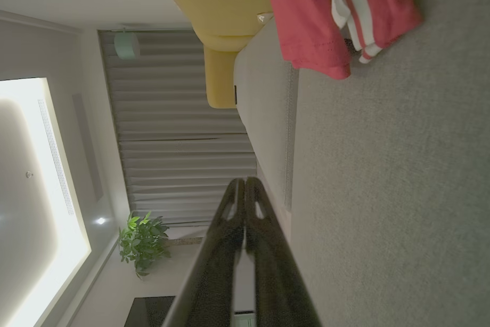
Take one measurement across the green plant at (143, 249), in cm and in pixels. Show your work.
True size ≈ 76.0 cm
Edge pixels: (141, 217), (145, 275)
Size in pixels = sqrt((145 - 141)^2 + (275 - 217)^2) = 58 px
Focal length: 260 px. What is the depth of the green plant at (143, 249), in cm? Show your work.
Distance from the camera = focal length * true size / size in pixels = 260 * 76.0 / 58 = 340.7 cm
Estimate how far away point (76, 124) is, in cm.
339.2
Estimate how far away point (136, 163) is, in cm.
403.6
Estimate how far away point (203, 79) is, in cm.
371.1
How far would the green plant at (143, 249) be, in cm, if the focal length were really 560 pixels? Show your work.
Distance from the camera = focal length * true size / size in pixels = 560 * 76.0 / 58 = 733.8 cm
